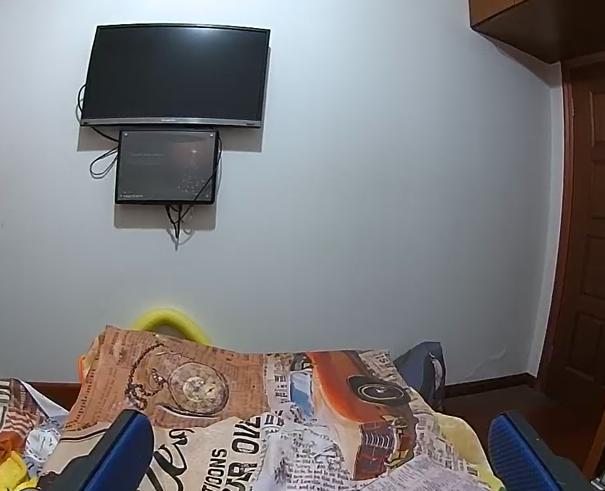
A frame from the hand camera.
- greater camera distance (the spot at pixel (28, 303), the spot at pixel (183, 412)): the spot at pixel (28, 303)
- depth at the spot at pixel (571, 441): 1.47 metres
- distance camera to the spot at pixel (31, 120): 1.34 metres
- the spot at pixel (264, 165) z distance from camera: 1.63 metres
